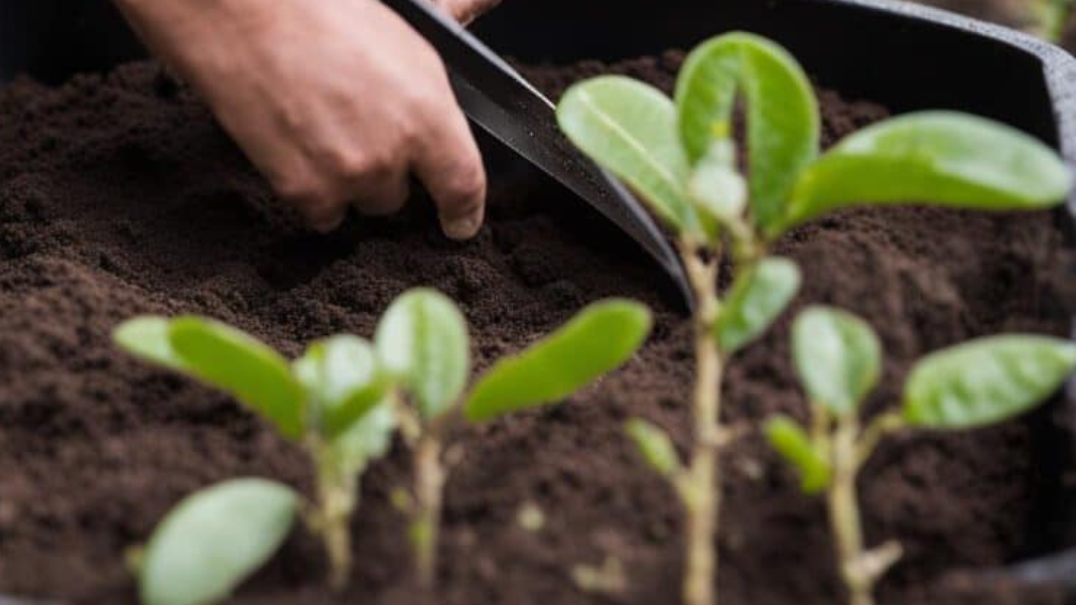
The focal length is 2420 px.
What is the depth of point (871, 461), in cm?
82.0
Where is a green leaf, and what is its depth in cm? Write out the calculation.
Position in the image: (763, 114)
Edge pixels: (713, 38), (783, 210)
Apparent size = √((783 − 713)² + (210 − 38)²) = 186 px
Actual size ≈ 6.2 cm
Distance = focal length × actual size / apparent size = 2420 × 6.2 / 186 = 80.7 cm
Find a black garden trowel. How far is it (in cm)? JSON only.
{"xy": [486, 89], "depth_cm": 98.5}
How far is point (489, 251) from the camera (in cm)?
102.2
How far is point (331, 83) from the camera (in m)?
0.900
